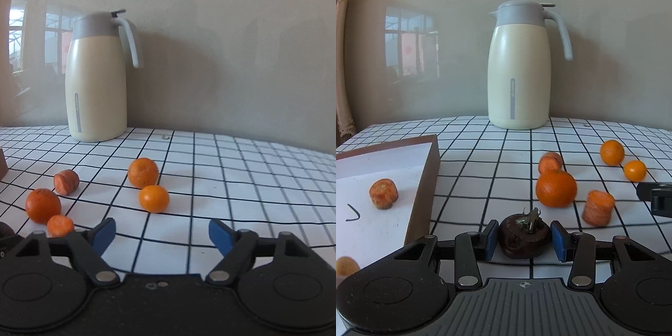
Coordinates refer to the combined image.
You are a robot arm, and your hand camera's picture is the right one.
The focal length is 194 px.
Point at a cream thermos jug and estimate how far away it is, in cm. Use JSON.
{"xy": [518, 69], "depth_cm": 31.8}
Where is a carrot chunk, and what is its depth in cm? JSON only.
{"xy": [383, 194], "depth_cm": 17.5}
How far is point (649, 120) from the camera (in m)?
0.479
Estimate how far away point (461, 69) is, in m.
0.427
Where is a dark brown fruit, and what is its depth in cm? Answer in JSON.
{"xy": [522, 239], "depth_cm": 12.7}
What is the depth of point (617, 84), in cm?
43.4
